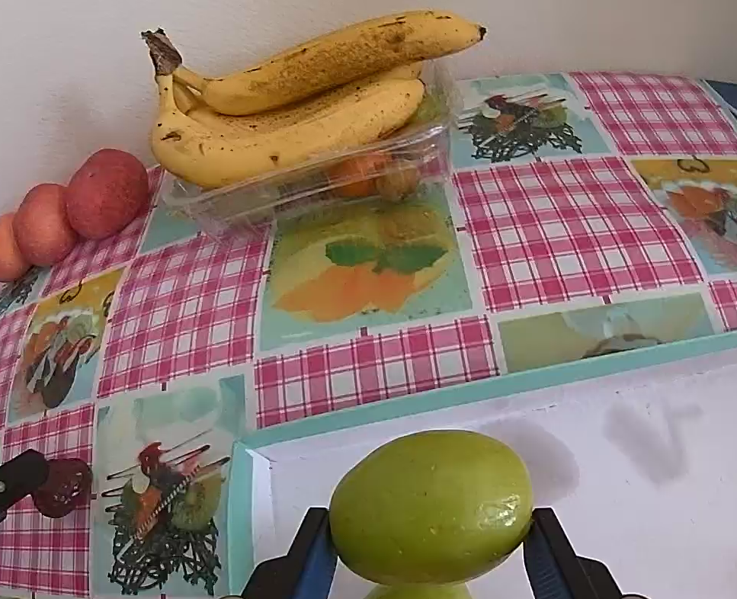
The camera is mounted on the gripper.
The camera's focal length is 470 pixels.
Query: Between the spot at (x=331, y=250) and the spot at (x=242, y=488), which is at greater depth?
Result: spot at (x=331, y=250)
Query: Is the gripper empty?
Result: No, it's holding something.
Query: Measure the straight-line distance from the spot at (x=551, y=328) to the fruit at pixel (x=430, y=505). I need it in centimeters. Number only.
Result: 14.5
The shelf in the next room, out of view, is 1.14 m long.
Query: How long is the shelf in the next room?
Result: 1.14 m
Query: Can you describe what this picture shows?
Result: A gripper holds a green fruit over a white tray with a teal rim, on a pink checked tablecloth with bananas and reddish round fruit near the wall.
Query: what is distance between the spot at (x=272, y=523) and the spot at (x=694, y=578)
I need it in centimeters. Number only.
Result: 19.3
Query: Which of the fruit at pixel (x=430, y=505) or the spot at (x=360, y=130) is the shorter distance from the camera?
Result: fruit at pixel (x=430, y=505)
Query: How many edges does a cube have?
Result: 12 edges
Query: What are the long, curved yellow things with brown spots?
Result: Bananas
